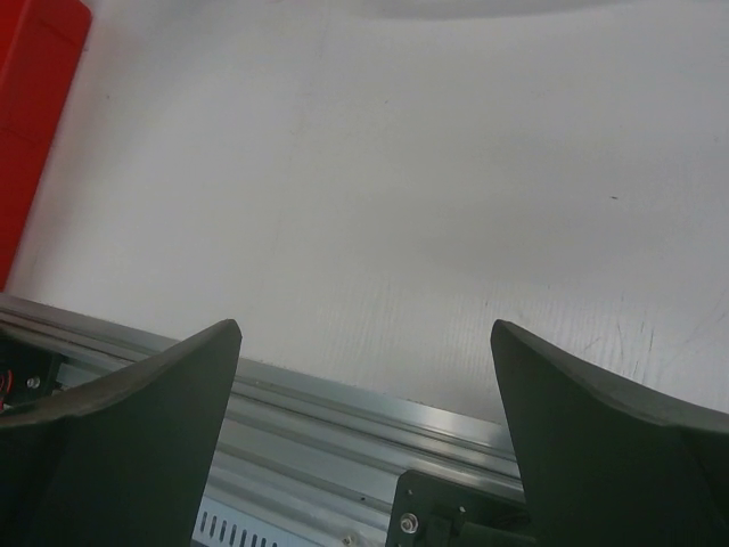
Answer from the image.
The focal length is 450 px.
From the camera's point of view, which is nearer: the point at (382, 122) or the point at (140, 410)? point at (140, 410)
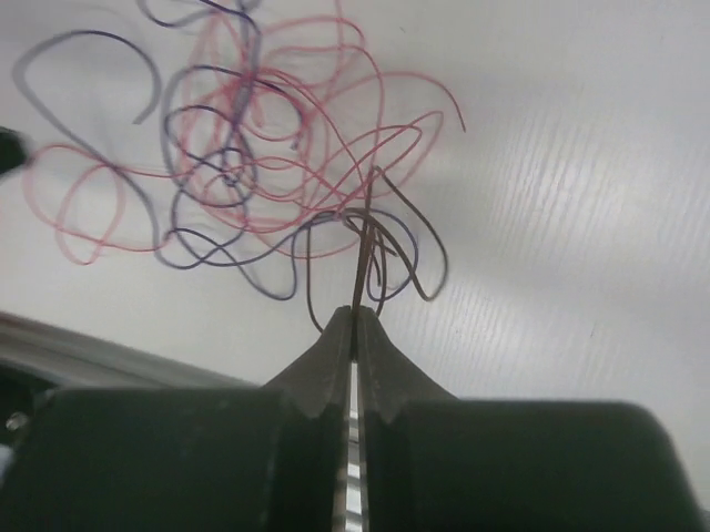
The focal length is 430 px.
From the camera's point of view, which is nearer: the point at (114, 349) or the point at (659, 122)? point at (659, 122)
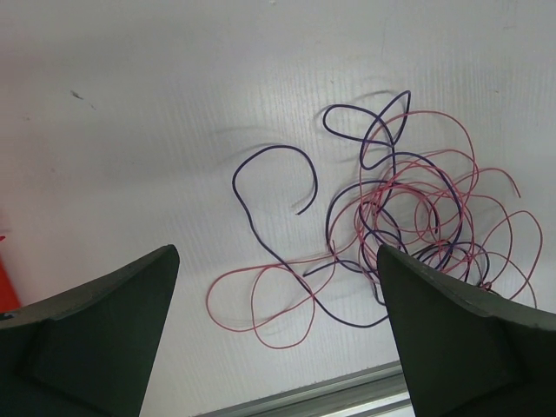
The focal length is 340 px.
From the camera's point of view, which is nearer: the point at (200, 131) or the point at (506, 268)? point at (200, 131)
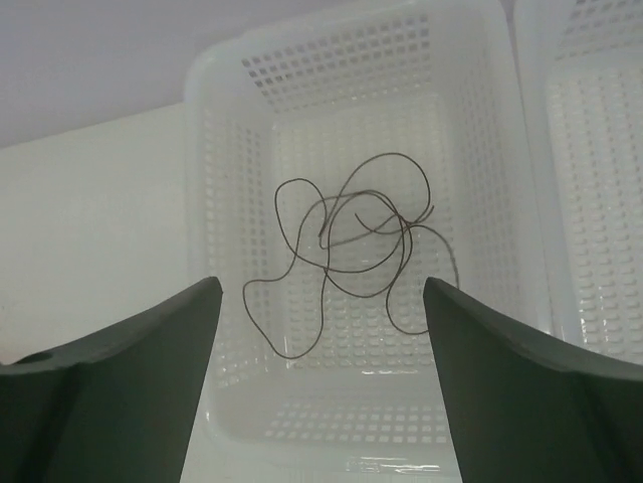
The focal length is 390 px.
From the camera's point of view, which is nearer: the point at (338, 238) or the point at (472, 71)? point at (472, 71)
